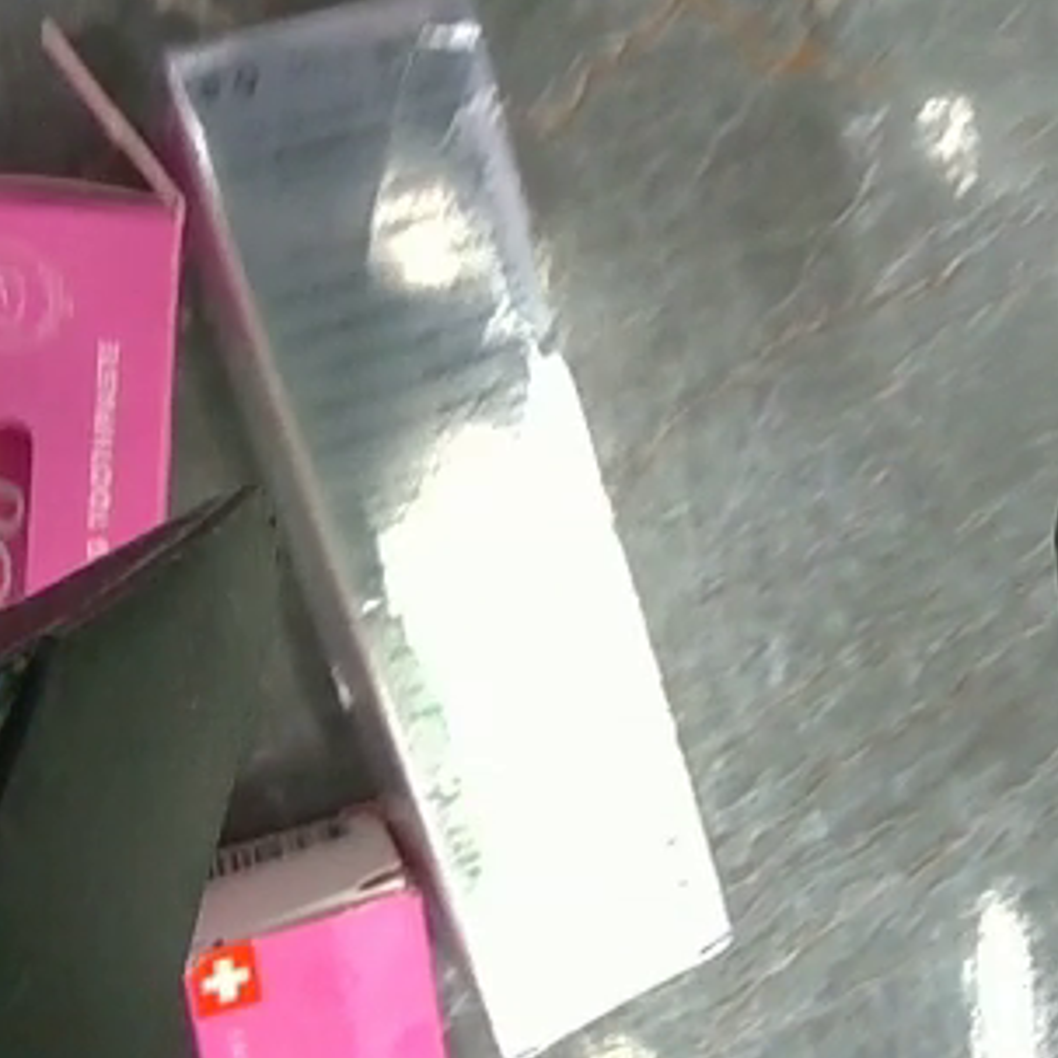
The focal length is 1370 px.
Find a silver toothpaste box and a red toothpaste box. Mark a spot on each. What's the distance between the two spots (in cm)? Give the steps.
Silver toothpaste box: at (361, 214), depth ≈ 19.4 cm
Red toothpaste box: at (43, 347), depth ≈ 18.0 cm
Gap in the image plane ≈ 4.3 cm
Depth gap = 19.4 - 18.0 = 1.4 cm
Straight-line distance = √(gap in the image plane² + depth gap²) = √(4.3² + 1.4²) = 4.5 cm
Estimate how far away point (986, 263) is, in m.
0.283
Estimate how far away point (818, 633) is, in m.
0.279
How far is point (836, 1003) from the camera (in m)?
0.294
